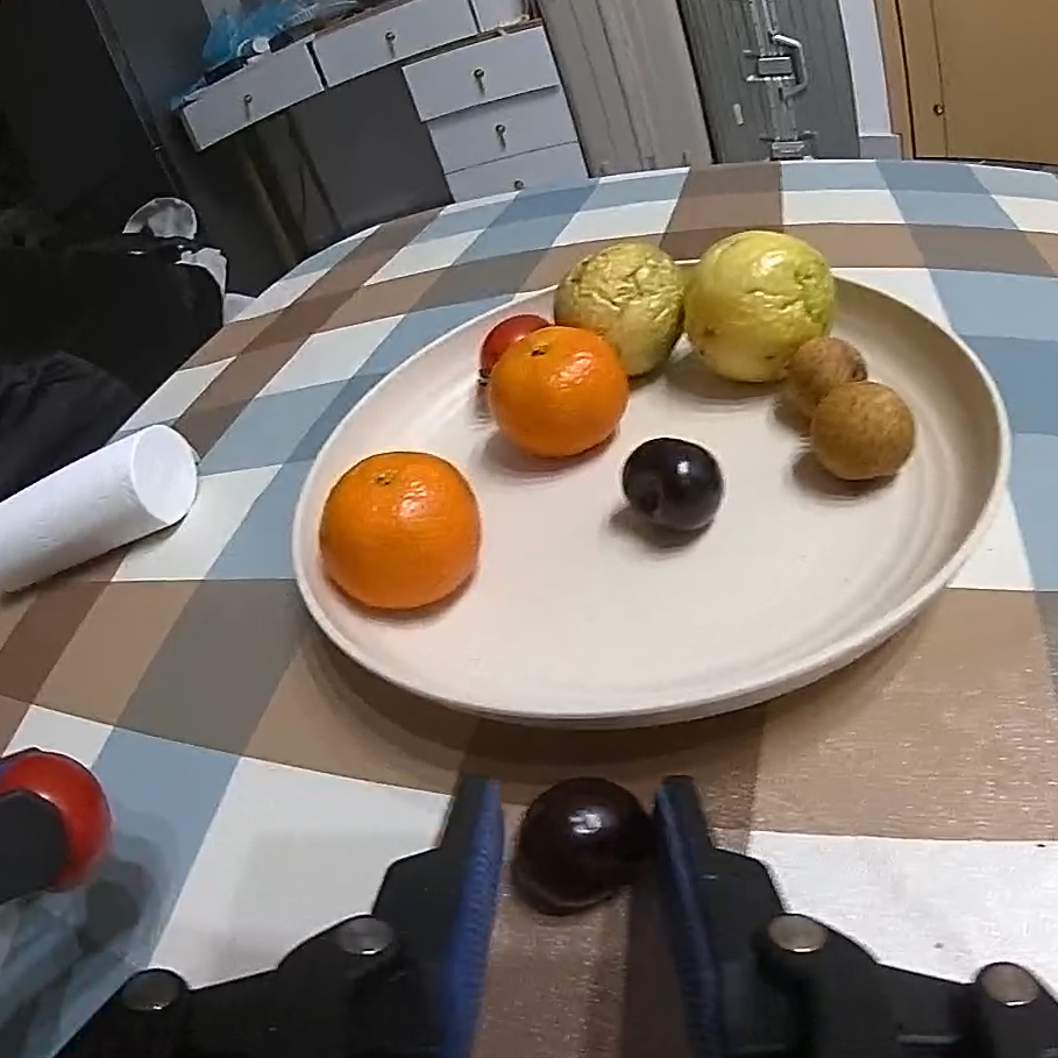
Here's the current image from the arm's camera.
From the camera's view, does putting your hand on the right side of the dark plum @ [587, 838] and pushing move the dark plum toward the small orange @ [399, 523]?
yes
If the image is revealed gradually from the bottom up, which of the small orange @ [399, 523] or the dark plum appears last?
the small orange
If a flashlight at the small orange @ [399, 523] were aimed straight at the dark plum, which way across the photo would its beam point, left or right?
right
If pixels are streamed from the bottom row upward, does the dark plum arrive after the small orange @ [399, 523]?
no
